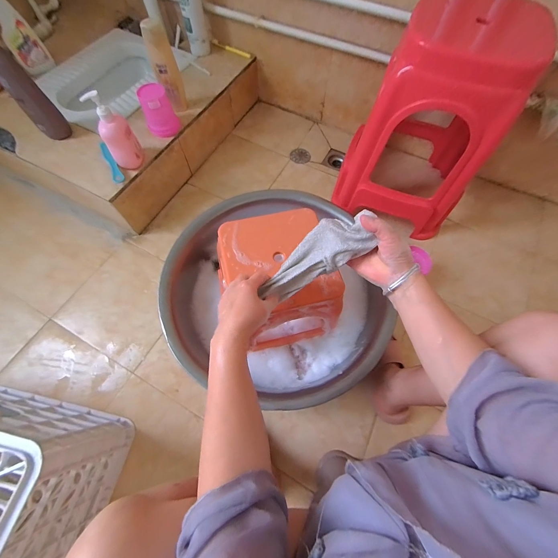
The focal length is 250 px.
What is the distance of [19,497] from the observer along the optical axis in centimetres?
34.3

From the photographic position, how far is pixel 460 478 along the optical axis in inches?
8.82

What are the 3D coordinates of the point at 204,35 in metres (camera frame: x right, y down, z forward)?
(-0.271, -0.892, 0.910)

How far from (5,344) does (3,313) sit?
0.091 metres

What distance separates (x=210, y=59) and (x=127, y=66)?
1.375ft

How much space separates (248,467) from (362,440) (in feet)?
1.524

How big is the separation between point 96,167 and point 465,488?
3.192 feet

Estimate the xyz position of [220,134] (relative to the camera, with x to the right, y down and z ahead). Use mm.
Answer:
(-237, -582, 1001)

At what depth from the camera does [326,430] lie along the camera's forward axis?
61.1cm

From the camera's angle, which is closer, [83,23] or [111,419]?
[111,419]

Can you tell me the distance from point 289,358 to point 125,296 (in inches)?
20.48

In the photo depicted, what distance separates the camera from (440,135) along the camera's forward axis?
2.934ft

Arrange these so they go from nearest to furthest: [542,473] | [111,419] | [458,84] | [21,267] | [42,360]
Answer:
[542,473]
[458,84]
[111,419]
[42,360]
[21,267]

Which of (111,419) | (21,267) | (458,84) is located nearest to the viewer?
(458,84)

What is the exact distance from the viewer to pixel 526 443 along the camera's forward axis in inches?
8.48

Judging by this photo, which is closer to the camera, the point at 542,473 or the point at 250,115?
the point at 542,473

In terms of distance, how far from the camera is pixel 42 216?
0.847m

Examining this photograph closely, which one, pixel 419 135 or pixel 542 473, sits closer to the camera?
pixel 542 473

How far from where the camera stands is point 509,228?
879 mm

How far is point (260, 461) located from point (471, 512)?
18.3 centimetres

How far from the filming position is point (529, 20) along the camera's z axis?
1.790 ft

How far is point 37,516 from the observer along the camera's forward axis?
15.03 inches

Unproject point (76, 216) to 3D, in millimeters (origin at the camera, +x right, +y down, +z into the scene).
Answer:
(-691, -211, 846)
